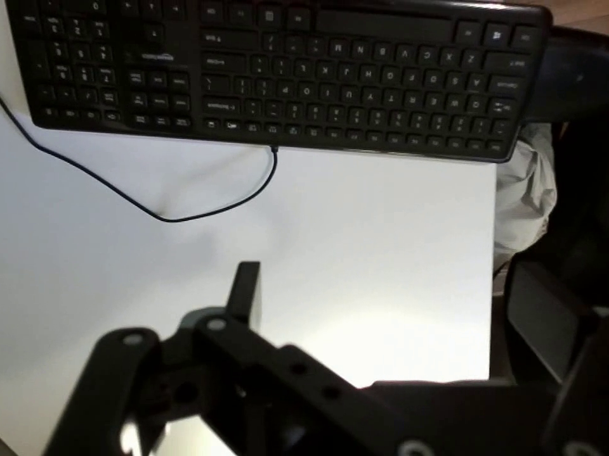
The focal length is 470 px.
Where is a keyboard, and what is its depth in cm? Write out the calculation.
Pixel: (370, 76)
Endpoints: (15, 47), (532, 85)
Size in pixels = sqrt((532 - 15)^2 + (85 - 47)^2) = 518 px
Real size: about 44.9 cm
Depth = focal length * real size / size in pixels = 470 * 44.9 / 518 = 40.7 cm
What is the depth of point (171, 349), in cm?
11.3
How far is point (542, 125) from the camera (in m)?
0.673
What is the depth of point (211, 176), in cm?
49.0
